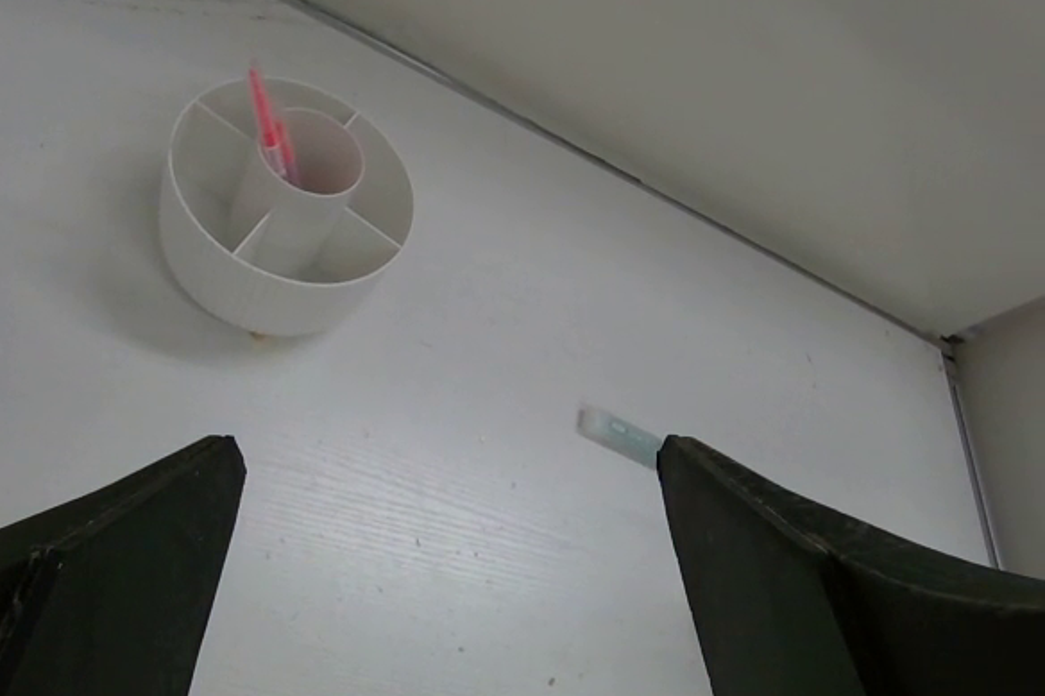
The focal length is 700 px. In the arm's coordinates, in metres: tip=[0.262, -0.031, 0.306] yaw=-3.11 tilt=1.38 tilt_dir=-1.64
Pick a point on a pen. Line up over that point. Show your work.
Pen: at (267, 122)
Spot straight below the gripper: (220, 620)
Gap right in the image ≈ -0.033 m (as if seen from straight overhead; perspective puts the point's pixel right of the landing spot)
Gap up in the image ≈ 0.243 m
Image right, in the arm's axes = (cos(yaw), sin(yaw)) = (cos(-3.11), sin(-3.11)) = (-1.000, -0.032)
Image up, in the arm's axes = (-sin(yaw), cos(yaw)) = (0.032, -1.000)
Move = gap right × image right + gap up × image up = -0.033 × (-1.000, -0.032) + 0.243 × (0.032, -1.000) = (0.041, -0.242) m
New position = tip + move = (0.262, -0.031) + (0.041, -0.242) = (0.303, -0.273) m
Length of the move = √(0.041² + (-0.242)²) = 0.245 m
Lined up before moving (within 0.02 m)? 0.245 ≥ 0.02, so no
